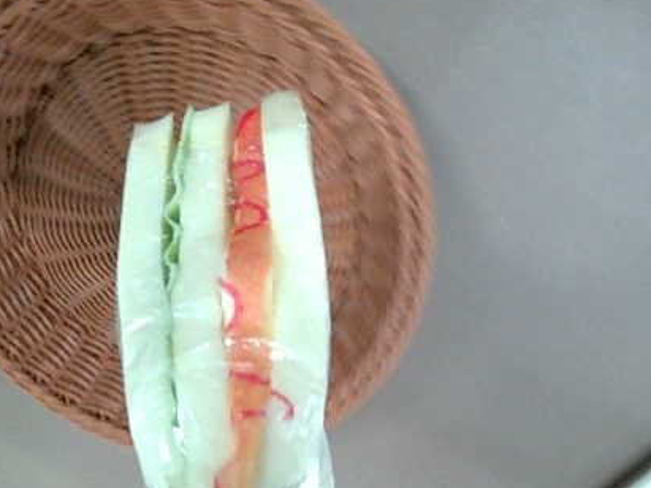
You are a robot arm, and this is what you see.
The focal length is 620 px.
- camera depth of the basket at [21, 170]: 37 cm
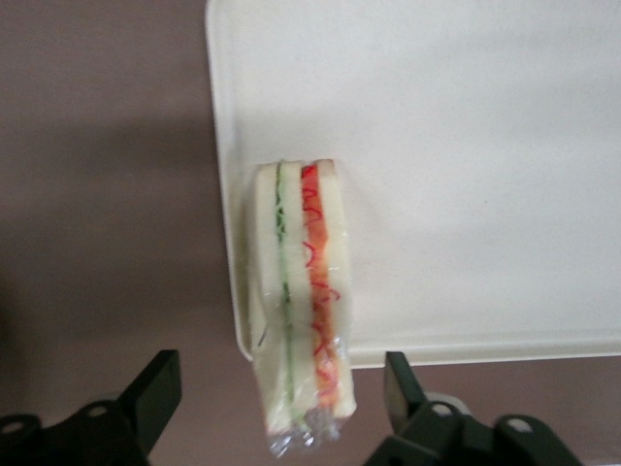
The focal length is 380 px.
- camera depth of the cream tray at [466, 146]: 24 cm
